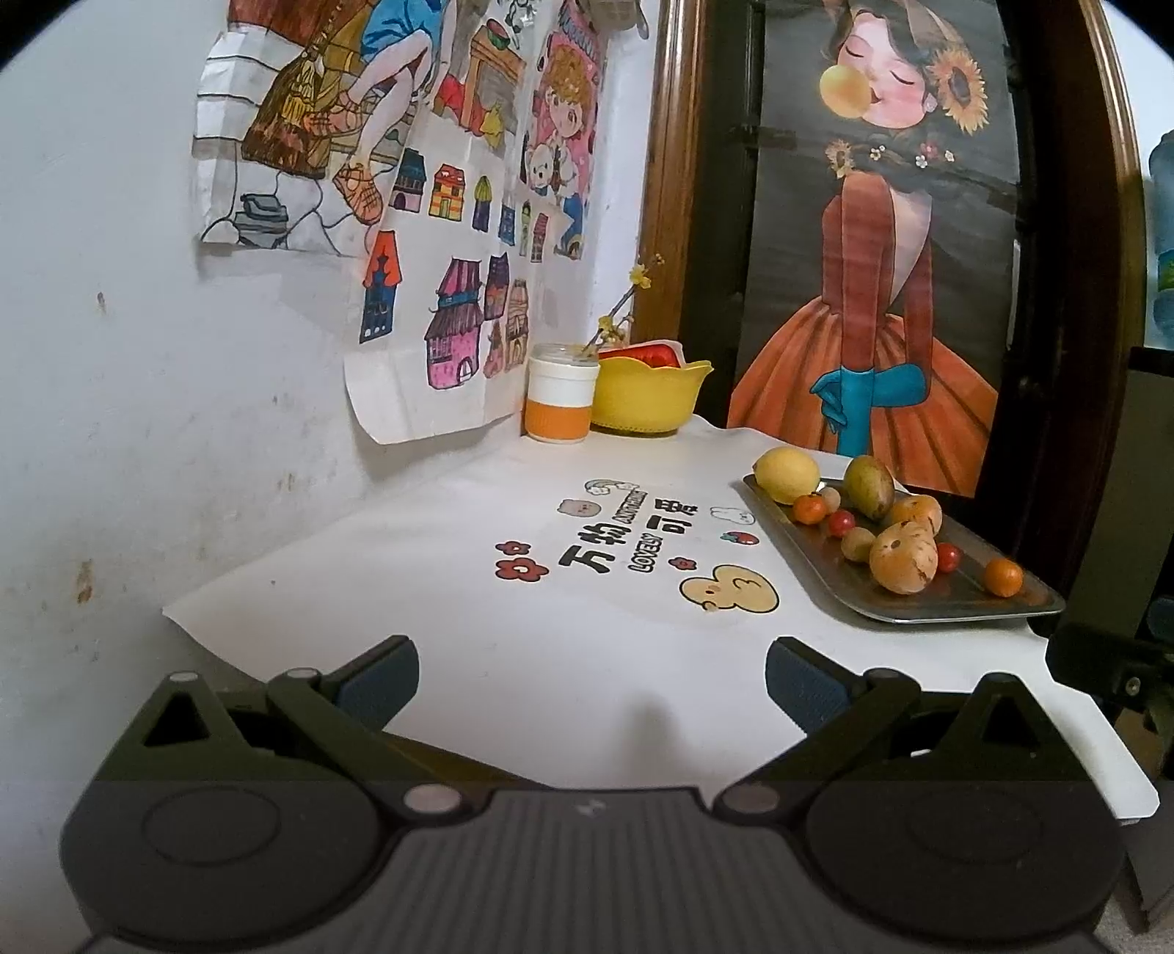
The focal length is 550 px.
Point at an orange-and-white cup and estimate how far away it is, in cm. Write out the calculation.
Pixel: (560, 389)
Edge pixels: (527, 390), (593, 396)
Size in pixels = sqrt((593 - 527)**2 + (396 - 390)**2) = 66 px
True size ~ 7.6 cm
Distance = focal length * true size / size in pixels = 550 * 7.6 / 66 = 63.3 cm
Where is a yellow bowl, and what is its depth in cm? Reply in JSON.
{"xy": [637, 398], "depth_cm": 66.9}
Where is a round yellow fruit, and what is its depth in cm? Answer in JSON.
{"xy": [784, 472], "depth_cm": 47.8}
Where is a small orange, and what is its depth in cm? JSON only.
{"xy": [1004, 574], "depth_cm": 31.0}
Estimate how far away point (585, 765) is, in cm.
17.6
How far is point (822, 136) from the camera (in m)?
0.83
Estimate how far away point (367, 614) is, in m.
0.24
